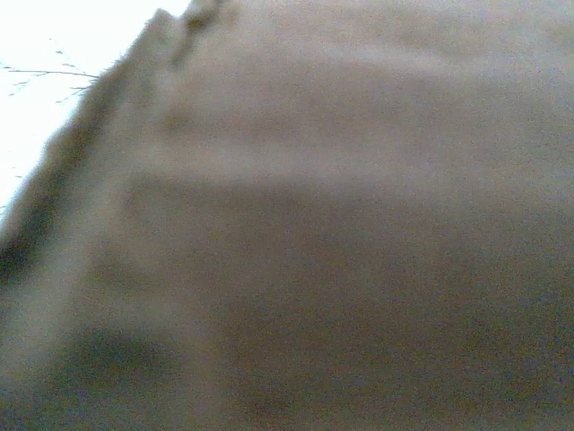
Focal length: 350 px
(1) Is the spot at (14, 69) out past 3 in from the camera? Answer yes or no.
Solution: Yes
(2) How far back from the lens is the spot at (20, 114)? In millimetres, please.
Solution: 144 mm
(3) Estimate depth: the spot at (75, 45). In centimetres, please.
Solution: 14.3 cm
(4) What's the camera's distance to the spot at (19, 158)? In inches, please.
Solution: 5.7 in
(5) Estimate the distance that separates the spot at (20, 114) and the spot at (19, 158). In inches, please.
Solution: 0.7 in
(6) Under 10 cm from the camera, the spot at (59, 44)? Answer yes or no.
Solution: No
